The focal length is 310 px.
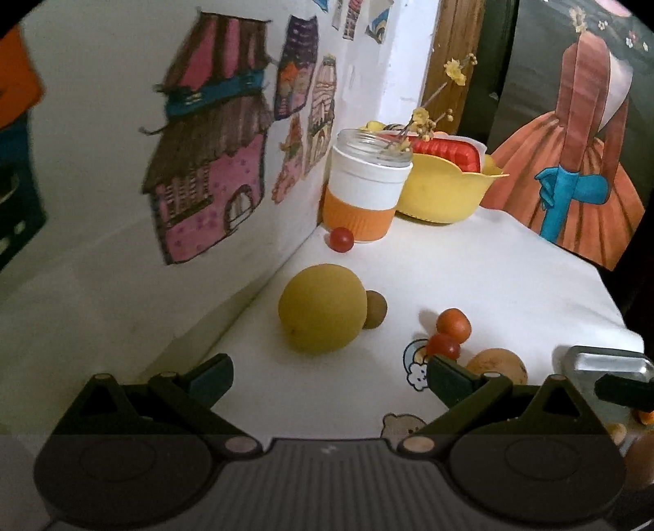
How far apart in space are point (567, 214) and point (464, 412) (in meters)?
0.884

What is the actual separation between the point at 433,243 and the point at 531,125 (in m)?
0.545

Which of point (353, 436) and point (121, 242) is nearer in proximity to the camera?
point (121, 242)

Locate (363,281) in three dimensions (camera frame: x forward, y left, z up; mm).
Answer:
(278, -31, 2)

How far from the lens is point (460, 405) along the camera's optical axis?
7.6 centimetres

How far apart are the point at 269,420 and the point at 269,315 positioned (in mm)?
84

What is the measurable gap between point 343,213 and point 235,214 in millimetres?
170

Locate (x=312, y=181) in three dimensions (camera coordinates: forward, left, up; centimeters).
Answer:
(26.2, 1.5, 9.2)

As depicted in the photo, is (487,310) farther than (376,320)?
Yes

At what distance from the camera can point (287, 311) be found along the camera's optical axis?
7.19 inches

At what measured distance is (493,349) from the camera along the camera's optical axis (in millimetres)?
184

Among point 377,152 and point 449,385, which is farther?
point 377,152

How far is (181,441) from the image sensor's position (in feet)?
0.183

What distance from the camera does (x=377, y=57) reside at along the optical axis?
1.121 ft

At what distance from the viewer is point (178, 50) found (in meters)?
0.072

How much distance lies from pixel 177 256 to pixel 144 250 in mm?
20

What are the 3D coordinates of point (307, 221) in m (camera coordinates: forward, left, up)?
(0.304, 0.023, 0.063)

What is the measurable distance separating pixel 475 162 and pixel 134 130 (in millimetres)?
378

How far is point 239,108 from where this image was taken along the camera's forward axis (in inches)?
4.63

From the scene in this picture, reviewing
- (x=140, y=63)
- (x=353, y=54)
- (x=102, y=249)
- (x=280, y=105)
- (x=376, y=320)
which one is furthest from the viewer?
(x=353, y=54)

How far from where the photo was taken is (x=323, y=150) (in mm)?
260

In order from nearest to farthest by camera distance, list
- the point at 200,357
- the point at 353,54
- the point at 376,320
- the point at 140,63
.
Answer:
the point at 140,63, the point at 200,357, the point at 376,320, the point at 353,54

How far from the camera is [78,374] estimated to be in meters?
0.078
